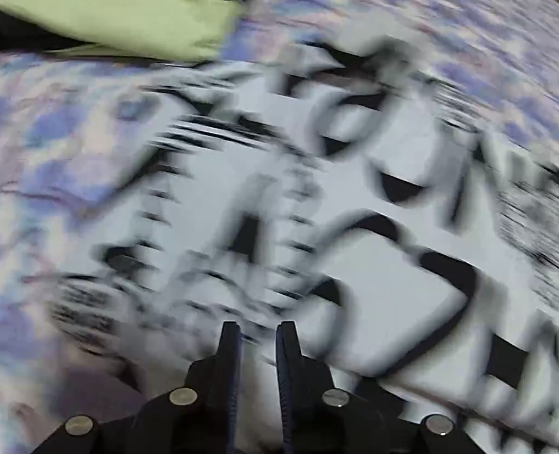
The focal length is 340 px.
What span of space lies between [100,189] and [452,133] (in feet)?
0.89

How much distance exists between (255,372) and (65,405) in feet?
0.36

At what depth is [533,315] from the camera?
214 mm

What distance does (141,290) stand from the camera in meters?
0.16

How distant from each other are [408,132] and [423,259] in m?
0.10

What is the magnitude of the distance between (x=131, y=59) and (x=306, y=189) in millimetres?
173

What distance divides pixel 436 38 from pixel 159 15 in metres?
0.29

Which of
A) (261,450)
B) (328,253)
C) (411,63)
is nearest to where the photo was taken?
(261,450)

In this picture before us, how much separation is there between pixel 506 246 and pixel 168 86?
0.29 m

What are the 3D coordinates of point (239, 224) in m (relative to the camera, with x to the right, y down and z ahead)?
(-0.022, -0.002, 0.185)

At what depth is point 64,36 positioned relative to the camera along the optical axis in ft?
0.68

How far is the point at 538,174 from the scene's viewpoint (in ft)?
0.87

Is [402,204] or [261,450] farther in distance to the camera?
[402,204]

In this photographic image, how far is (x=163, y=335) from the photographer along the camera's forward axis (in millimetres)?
157

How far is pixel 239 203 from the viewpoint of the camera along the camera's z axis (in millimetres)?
191

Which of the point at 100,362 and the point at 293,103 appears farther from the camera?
the point at 293,103

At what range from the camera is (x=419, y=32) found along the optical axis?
0.30 m

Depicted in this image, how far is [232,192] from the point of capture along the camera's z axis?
193mm

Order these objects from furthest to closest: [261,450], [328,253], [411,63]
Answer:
[411,63], [328,253], [261,450]

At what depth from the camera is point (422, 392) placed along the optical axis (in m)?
0.18

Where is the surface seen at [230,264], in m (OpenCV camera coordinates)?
(-0.026, 0.020, 0.175)

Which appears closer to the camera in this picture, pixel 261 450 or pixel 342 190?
pixel 261 450

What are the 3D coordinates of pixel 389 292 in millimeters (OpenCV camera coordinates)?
(66, 39, 192)
